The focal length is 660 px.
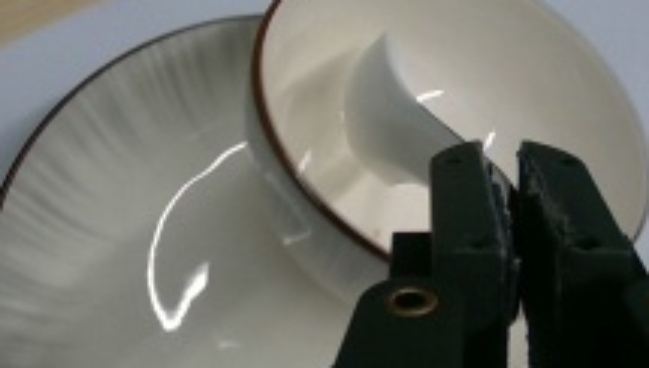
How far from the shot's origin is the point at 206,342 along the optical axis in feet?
0.628

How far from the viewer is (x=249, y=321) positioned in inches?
7.74

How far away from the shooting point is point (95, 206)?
0.641ft

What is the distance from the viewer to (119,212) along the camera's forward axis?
7.88 inches

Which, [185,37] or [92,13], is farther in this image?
[92,13]

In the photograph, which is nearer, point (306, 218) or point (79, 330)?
point (306, 218)

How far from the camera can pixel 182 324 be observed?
7.58 inches

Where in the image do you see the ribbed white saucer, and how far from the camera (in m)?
(110,248), 0.194 m

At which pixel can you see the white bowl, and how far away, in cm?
[559, 98], 20.4 cm

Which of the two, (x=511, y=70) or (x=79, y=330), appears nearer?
(x=79, y=330)

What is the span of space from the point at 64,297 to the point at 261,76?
0.077m

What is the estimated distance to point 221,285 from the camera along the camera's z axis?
0.201m

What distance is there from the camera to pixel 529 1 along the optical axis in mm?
202

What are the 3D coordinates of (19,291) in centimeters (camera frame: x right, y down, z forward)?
(-7.0, 2.5, 16.9)

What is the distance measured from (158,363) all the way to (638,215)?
0.135m

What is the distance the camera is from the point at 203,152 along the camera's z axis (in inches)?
8.62

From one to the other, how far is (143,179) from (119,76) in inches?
1.21

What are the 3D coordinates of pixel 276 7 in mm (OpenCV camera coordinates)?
(-12, -45, 169)

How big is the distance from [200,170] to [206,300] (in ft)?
0.139
